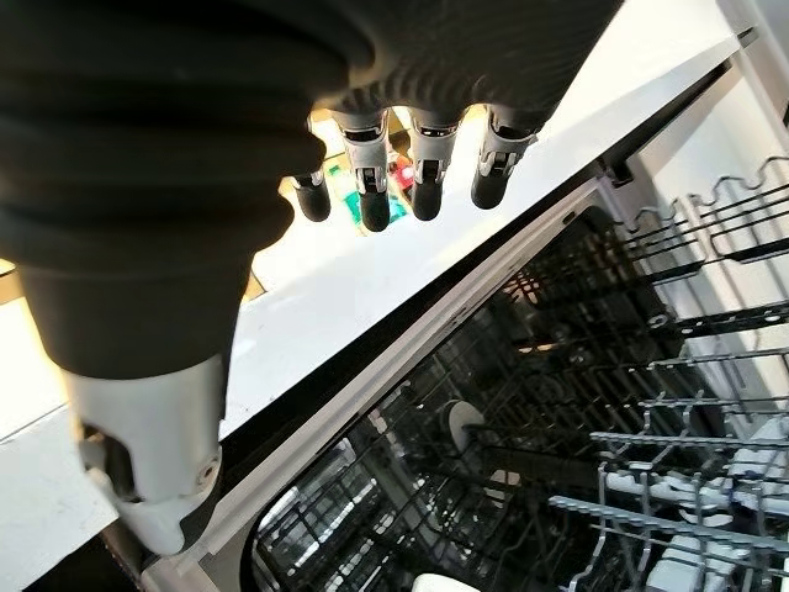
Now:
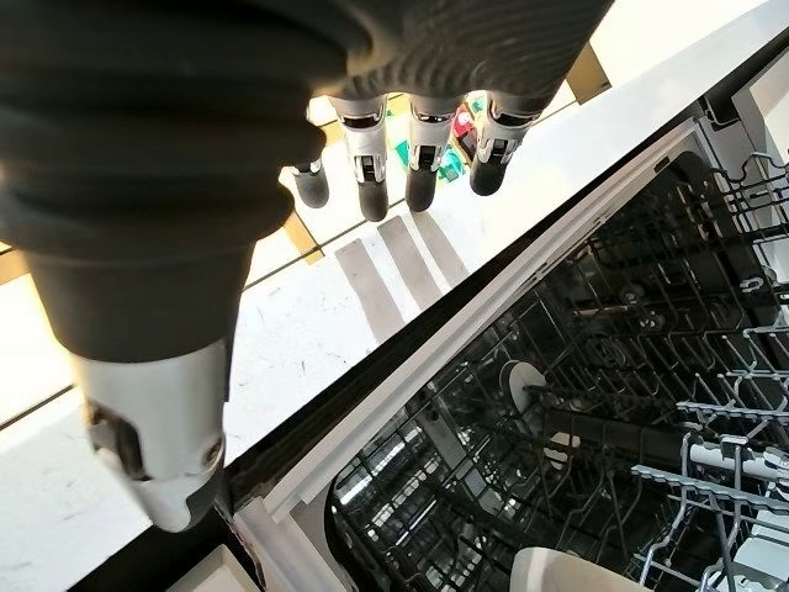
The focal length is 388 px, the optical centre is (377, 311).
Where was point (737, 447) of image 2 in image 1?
[643, 472]
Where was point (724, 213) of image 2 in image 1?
[626, 259]
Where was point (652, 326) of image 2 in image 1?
[581, 361]
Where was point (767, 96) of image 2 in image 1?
[654, 161]
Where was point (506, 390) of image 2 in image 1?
[446, 430]
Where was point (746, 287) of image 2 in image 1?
[653, 324]
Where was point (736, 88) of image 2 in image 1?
[630, 151]
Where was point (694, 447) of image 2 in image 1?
[610, 475]
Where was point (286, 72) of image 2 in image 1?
on the gripper
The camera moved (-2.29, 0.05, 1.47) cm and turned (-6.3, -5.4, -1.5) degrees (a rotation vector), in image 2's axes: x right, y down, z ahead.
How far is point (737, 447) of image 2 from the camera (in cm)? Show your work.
Same point in image 1: (643, 472)
Lens distortion: small
Without the rotation = (643, 472) rotated by (6.3, 5.4, 1.5) degrees = (684, 441)
Shift in x = 684 − 737 = -53 px
Pixels from centre = 684 − 377 = 307 px
Depth = (focal length × move right − pixels from centre × move ahead) / shift = (388 × (-2.29) − 307 × 1.47) / (-53) = (-888.52 − 451.29) / (-53) = -1339.81 / (-53) = 25.3 cm
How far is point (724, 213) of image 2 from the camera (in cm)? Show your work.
Same point in image 1: (626, 259)
Lens distortion: small
Without the rotation = (626, 259) rotated by (6.3, 5.4, 1.5) degrees = (689, 217)
Shift in x = 689 − 724 = -35 px
Pixels from centre = 689 − 377 = 312 px
Depth = (focal length × move right − pixels from centre × move ahead) / shift = (388 × (-2.29) − 312 × 1.47) / (-35) = (-888.52 − 458.64) / (-35) = -1347.16 / (-35) = 38.5 cm
